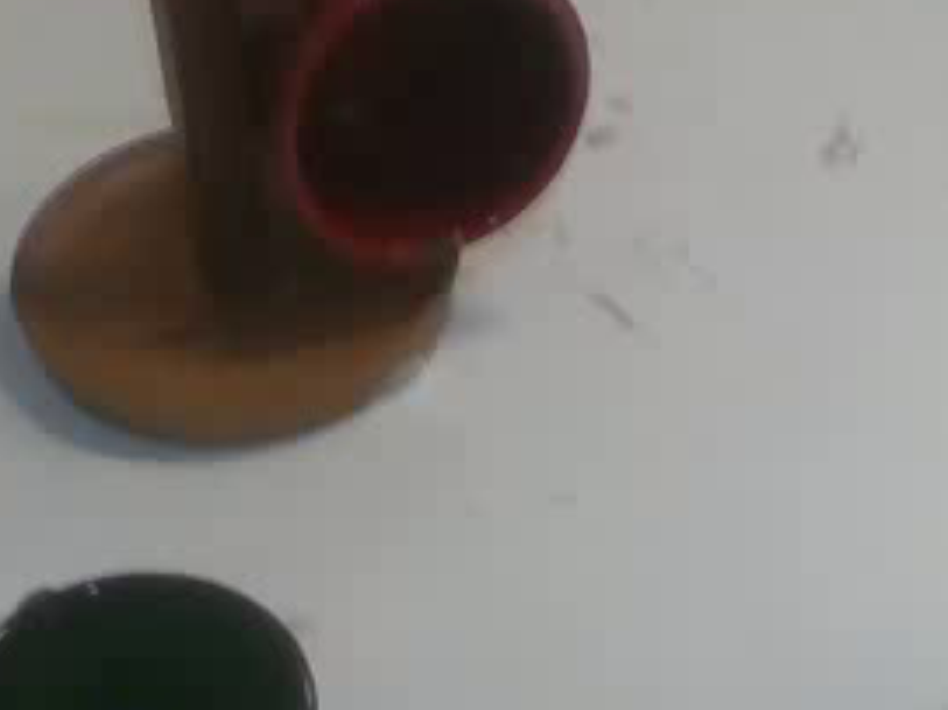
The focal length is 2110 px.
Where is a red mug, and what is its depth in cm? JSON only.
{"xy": [414, 57], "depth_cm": 69.2}
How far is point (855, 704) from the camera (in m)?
0.56
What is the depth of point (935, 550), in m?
0.60
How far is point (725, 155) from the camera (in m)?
0.73
